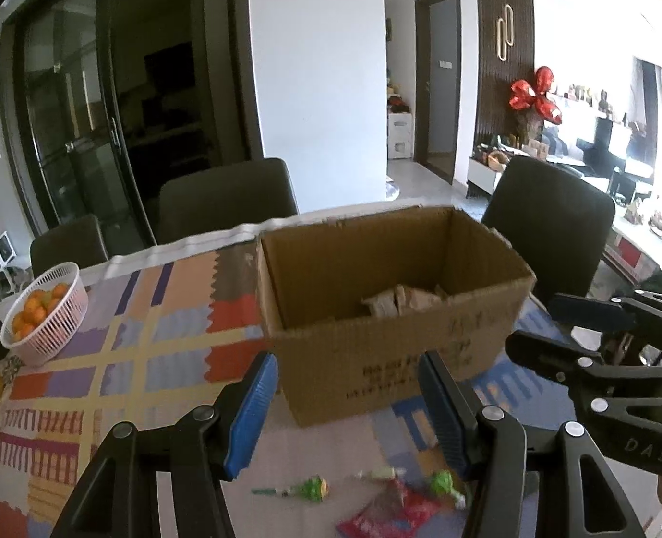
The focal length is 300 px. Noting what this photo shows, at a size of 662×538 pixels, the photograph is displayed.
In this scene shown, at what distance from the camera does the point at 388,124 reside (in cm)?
322.7

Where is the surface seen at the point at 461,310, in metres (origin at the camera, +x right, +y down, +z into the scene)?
(0.098, 0.031, 0.205)

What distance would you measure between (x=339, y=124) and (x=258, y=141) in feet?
1.238

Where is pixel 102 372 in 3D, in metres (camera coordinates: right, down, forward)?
(-0.353, 0.152, 0.332)

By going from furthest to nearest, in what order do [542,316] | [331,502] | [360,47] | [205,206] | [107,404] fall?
[360,47]
[205,206]
[542,316]
[107,404]
[331,502]

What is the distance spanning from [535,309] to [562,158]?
133.95 inches

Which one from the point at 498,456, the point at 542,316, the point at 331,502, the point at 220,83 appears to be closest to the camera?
the point at 498,456

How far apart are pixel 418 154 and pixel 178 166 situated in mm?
2777

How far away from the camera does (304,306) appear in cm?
36.2

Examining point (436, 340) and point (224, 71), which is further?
point (224, 71)

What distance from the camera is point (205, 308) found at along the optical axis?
17.21 inches

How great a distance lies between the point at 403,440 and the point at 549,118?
2727 millimetres

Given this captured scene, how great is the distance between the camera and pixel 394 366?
231 mm

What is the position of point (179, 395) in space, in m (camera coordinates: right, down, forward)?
(-0.192, 0.154, 0.309)

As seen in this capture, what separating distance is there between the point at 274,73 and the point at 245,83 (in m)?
0.133

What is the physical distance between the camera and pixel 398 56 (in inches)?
119.85

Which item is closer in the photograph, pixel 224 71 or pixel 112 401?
pixel 112 401

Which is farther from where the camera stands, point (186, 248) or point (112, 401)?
point (186, 248)

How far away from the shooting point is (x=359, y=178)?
1.452 metres

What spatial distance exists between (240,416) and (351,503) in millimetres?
218

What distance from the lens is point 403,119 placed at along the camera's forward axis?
3.196m

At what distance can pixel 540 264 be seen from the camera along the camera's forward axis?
0.643 meters

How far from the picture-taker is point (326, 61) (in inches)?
42.15
